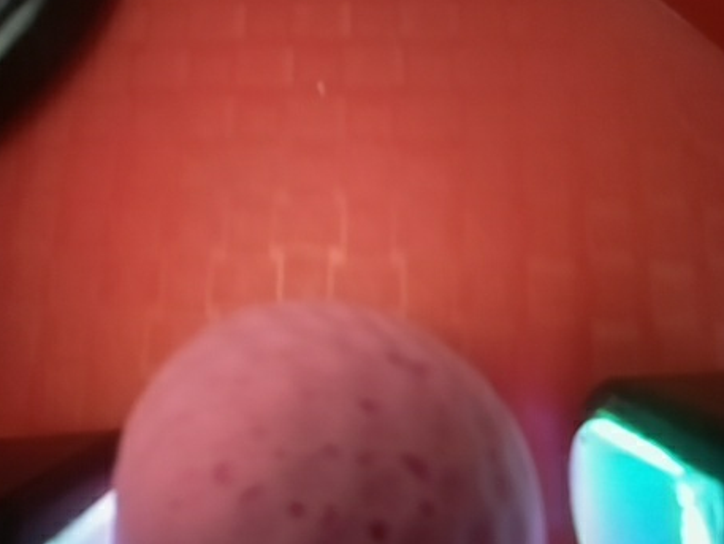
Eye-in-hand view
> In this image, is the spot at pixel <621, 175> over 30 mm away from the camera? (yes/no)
yes
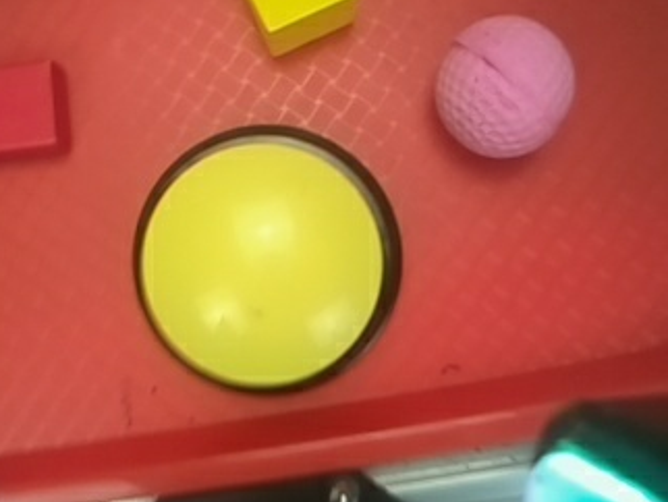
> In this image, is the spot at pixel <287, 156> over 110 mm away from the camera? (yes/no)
yes
